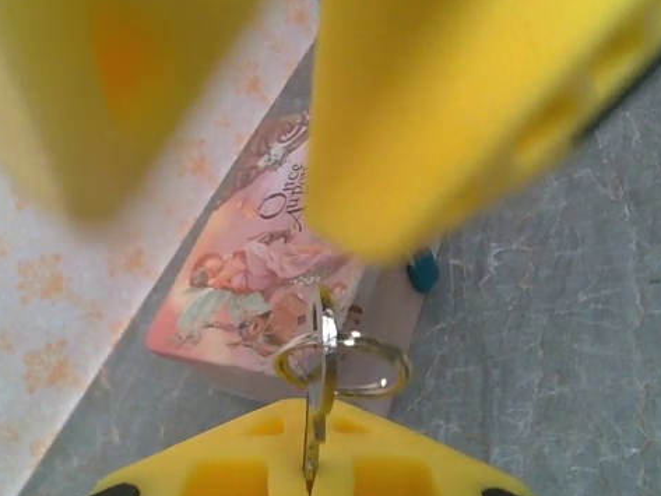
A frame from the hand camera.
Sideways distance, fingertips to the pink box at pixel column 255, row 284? Roughly 1.5 in left for the pink box at pixel column 255, row 284.
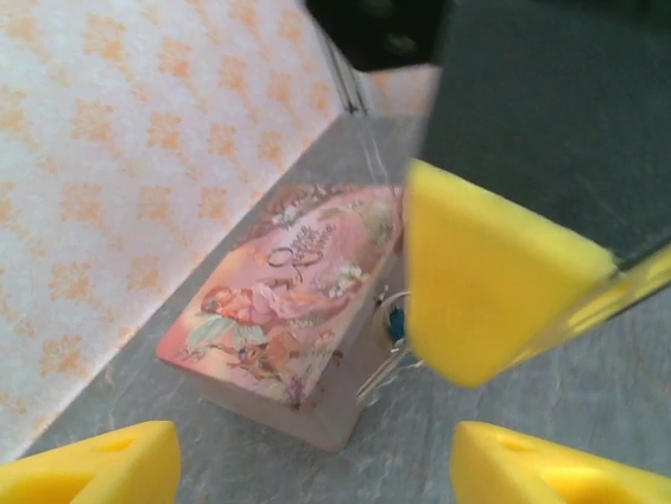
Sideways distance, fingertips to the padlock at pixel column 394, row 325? Roughly 2.8 in right for the padlock at pixel column 394, row 325.
